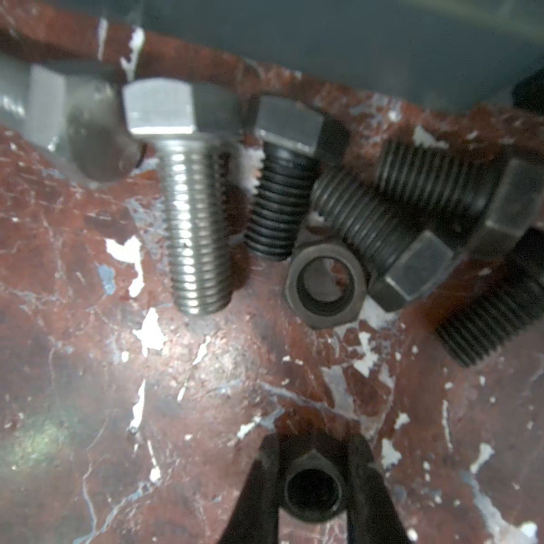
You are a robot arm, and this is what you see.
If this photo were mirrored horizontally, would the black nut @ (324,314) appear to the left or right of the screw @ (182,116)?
left
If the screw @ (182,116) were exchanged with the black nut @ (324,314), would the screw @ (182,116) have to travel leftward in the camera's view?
no
